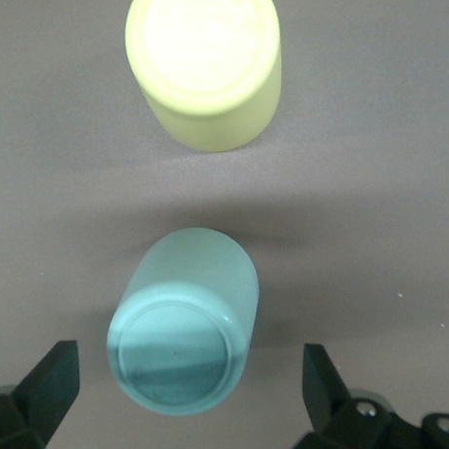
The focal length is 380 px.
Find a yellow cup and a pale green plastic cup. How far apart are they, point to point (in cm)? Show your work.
Yellow cup: pixel (202, 35), depth ≈ 13.5 cm
Pale green plastic cup: pixel (183, 321), depth ≈ 14.5 cm
Gap across the image ≈ 10.4 cm
Depth gap = 14.5 - 13.5 = 1.0 cm
Straight-line distance = √(gap across the image² + depth gap²) = √(10.4² + 1.0²) = 10.4 cm
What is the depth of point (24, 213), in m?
0.230
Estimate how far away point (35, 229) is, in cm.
23.0
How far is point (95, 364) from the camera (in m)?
0.239
